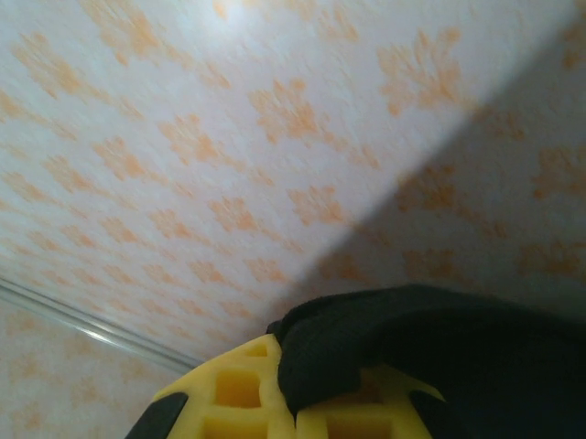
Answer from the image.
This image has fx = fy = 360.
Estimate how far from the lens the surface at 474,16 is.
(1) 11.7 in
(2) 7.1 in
2
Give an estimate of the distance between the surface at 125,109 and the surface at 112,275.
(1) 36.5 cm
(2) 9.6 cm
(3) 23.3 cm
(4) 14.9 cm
1
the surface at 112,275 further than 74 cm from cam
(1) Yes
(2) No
2
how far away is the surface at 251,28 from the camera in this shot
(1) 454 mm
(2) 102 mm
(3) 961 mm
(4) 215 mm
4
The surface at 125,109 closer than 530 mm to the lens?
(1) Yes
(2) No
1
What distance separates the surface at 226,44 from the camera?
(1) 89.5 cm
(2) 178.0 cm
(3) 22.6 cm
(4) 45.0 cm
3
